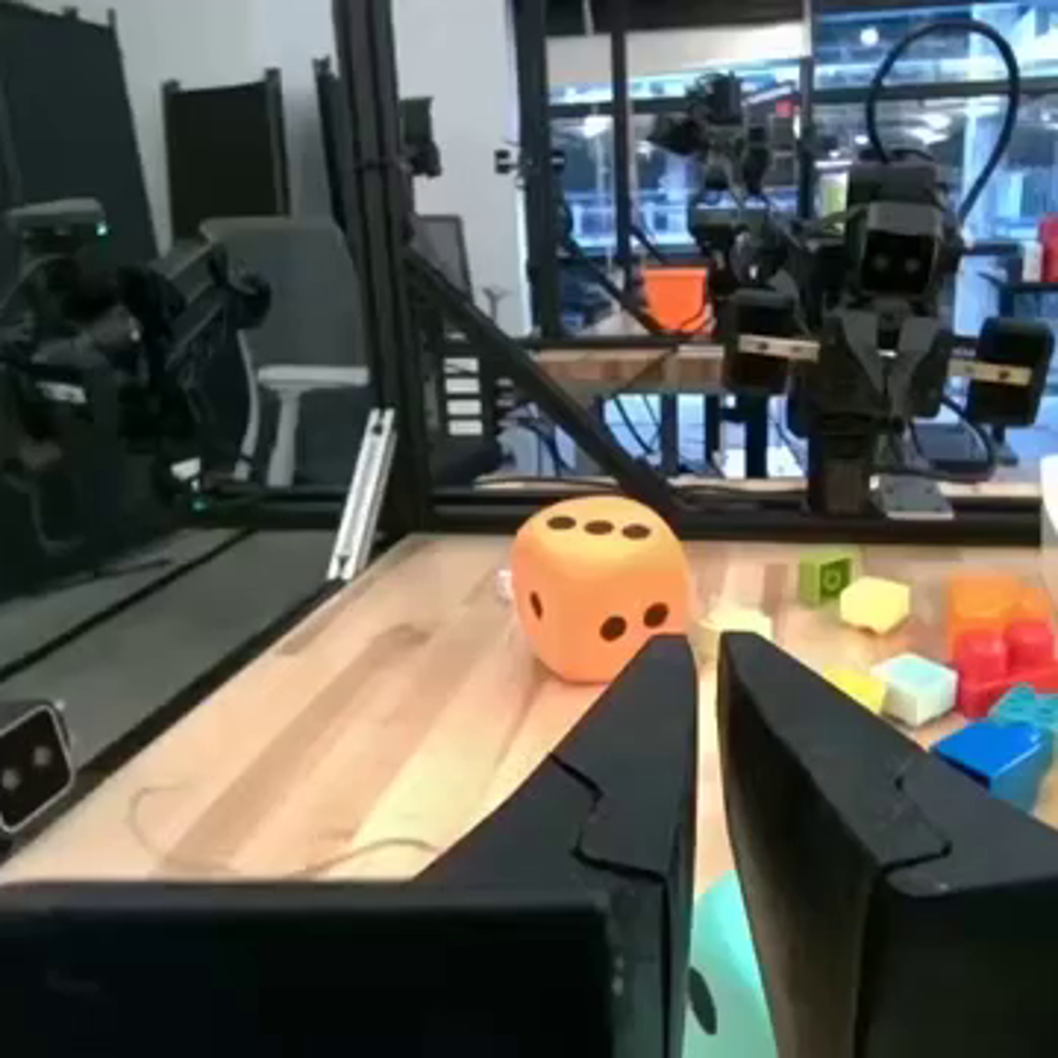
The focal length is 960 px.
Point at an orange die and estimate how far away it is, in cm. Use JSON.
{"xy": [595, 583], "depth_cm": 51.3}
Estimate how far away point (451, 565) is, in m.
0.73
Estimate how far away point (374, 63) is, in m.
0.73
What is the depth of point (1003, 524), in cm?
71.7
